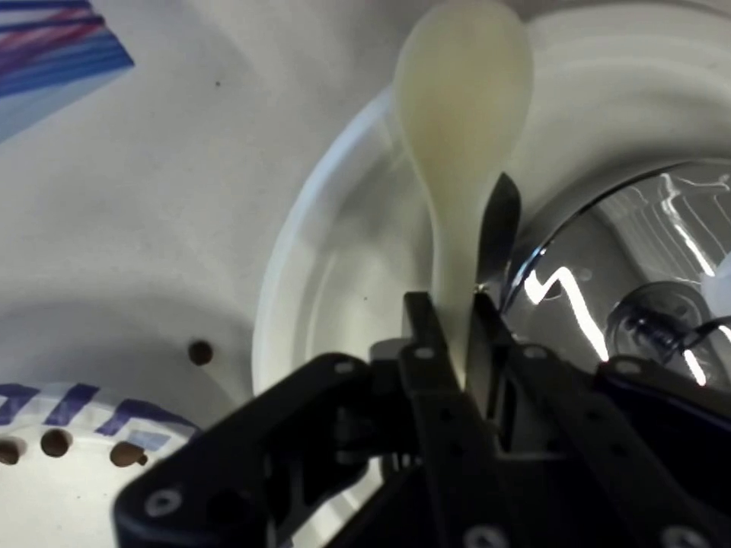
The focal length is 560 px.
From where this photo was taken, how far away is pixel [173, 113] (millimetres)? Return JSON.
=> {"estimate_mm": 160}
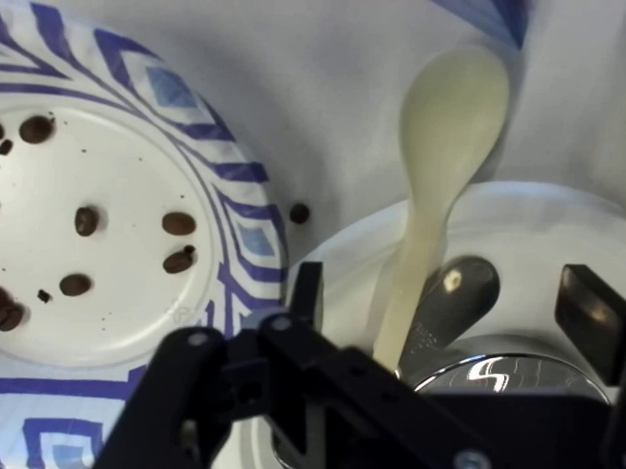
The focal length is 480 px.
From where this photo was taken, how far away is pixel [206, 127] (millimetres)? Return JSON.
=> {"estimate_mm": 134}
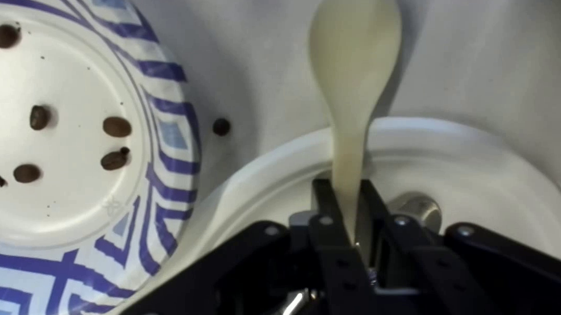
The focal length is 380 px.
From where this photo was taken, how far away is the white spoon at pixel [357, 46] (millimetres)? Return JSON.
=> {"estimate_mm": 160}
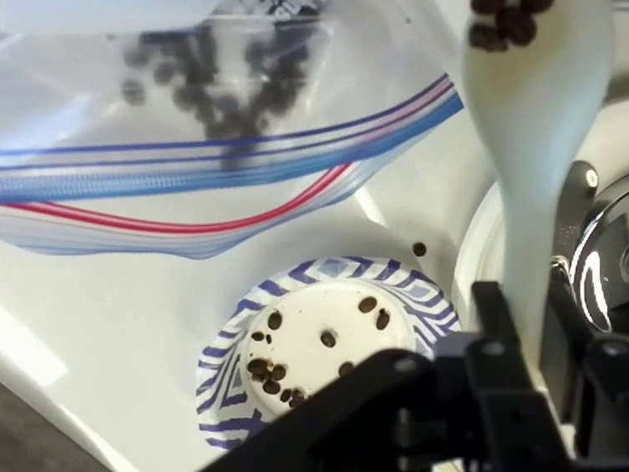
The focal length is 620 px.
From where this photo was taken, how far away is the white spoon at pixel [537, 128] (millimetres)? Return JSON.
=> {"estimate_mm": 142}
